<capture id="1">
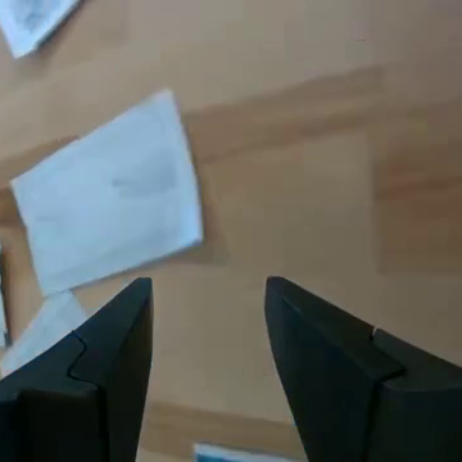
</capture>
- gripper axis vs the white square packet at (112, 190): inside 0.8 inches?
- No
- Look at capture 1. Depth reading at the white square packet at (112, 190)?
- 5.9 inches
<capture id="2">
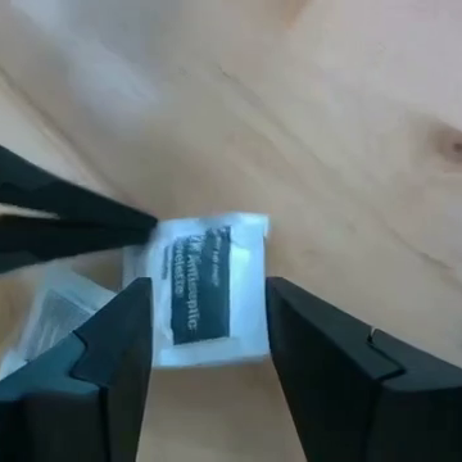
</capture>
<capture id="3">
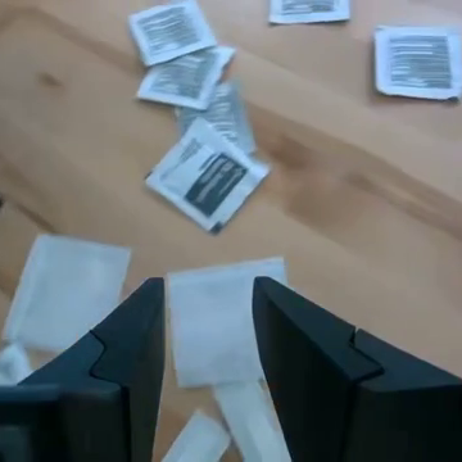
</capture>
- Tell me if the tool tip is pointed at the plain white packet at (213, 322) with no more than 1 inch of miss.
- No
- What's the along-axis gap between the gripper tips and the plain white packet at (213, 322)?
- 3.6 inches
